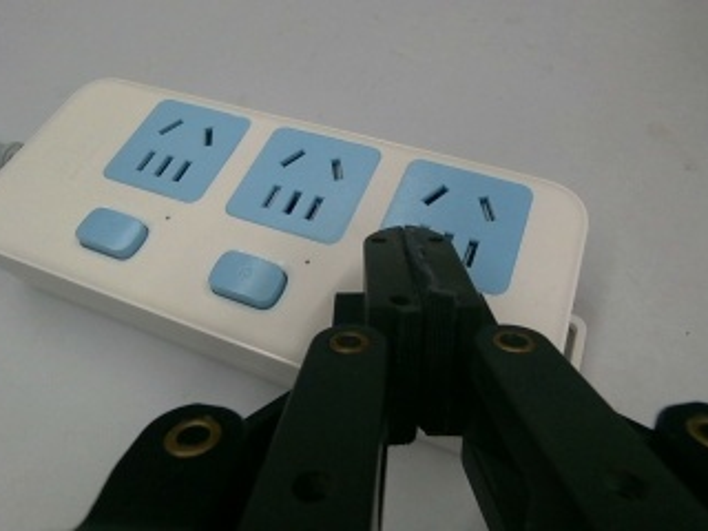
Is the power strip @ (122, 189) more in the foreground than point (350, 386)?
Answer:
no
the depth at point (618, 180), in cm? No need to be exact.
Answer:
about 16 centimeters
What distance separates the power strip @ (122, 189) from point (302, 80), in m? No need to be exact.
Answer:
about 0.09 meters
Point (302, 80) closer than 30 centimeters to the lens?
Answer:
yes
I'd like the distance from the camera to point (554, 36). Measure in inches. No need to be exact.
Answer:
about 8 inches
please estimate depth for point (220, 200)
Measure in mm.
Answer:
about 133 millimeters
